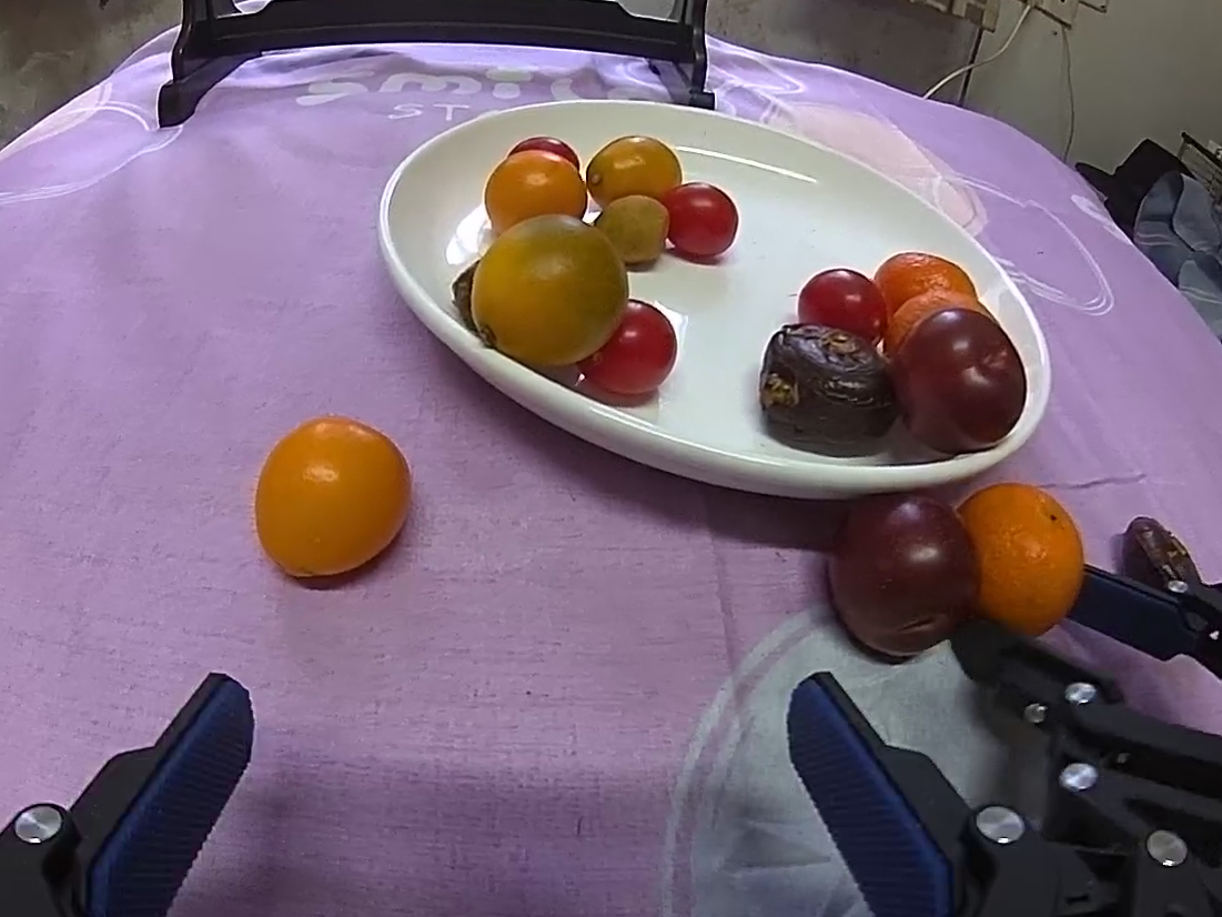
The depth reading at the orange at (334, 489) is 0.146 meters.
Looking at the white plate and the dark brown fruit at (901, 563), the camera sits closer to the dark brown fruit.
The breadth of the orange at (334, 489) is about 0.036 meters.
